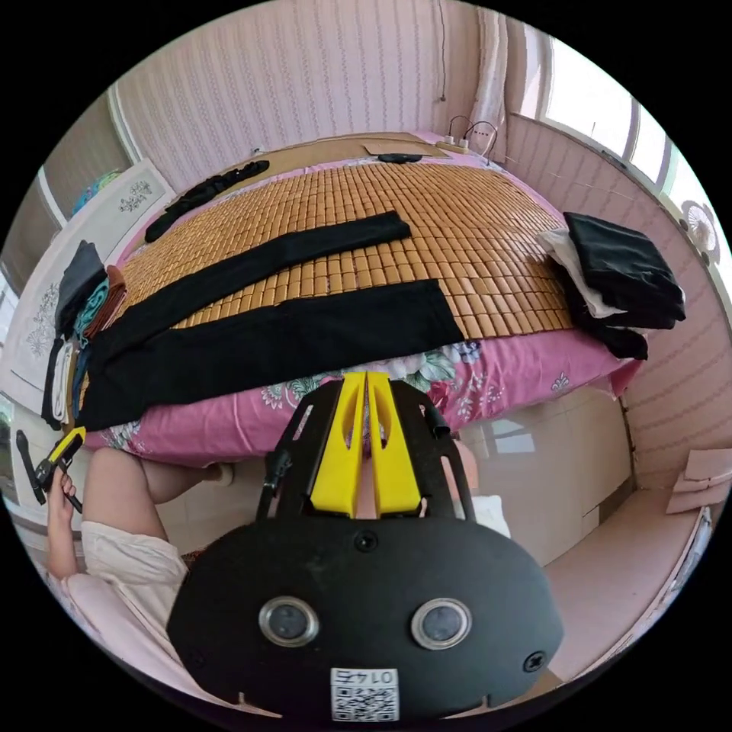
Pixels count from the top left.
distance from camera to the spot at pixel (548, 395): 256 millimeters
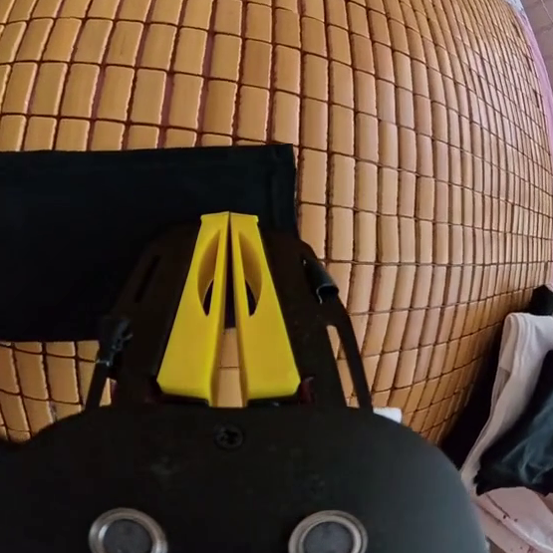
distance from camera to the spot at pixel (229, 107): 145 millimeters
